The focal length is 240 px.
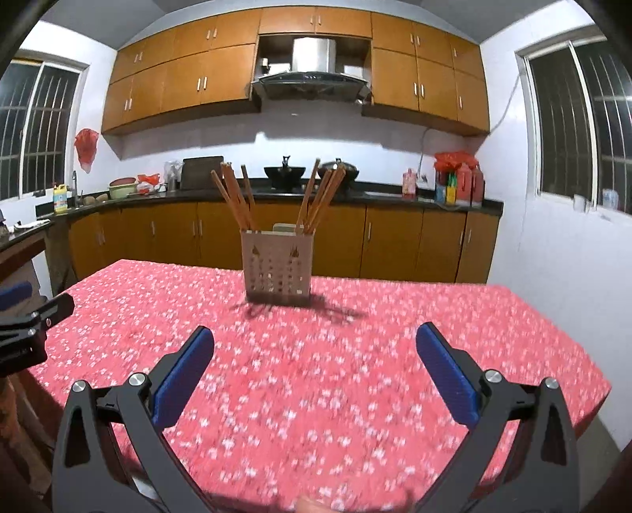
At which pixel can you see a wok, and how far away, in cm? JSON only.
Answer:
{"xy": [284, 172], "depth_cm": 164.6}

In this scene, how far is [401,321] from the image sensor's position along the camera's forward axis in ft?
1.41

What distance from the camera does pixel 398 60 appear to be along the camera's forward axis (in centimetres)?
139.5

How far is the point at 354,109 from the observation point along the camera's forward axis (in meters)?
1.86

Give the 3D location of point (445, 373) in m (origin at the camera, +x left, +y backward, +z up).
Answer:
(-0.051, -0.078, -0.046)

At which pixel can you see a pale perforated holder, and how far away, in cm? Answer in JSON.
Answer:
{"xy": [277, 268], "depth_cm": 44.7}

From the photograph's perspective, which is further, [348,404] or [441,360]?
[348,404]

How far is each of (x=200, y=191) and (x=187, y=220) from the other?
0.31 m

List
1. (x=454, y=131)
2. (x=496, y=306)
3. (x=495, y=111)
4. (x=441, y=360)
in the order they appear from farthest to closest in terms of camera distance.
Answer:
(x=454, y=131) > (x=495, y=111) > (x=496, y=306) > (x=441, y=360)

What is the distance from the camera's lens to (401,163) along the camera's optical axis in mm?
2008

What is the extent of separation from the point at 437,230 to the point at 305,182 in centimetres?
114.2

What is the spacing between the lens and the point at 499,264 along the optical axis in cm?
158.5

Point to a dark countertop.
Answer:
(387, 195)

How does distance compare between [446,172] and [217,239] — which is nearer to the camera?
[217,239]

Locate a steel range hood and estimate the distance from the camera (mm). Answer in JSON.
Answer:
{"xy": [311, 75], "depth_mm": 1379}

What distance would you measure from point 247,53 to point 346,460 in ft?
7.30

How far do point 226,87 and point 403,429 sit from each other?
209.6cm

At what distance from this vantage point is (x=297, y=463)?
16.9 cm

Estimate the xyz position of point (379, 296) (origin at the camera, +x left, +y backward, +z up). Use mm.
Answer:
(-141, -528, -88)

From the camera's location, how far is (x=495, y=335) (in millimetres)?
361

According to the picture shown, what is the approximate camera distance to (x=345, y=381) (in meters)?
0.28
